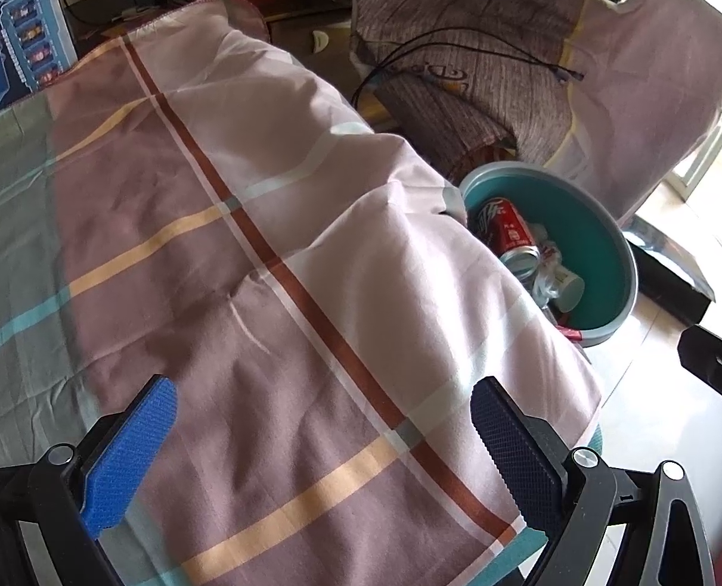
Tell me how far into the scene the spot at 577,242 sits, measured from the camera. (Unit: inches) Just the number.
16.5
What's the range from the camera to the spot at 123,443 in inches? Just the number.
2.7
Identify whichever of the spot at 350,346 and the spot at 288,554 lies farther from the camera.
spot at 350,346
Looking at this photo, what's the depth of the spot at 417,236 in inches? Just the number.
8.5
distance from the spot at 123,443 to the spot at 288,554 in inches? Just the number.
4.6
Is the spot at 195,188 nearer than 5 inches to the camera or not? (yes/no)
no
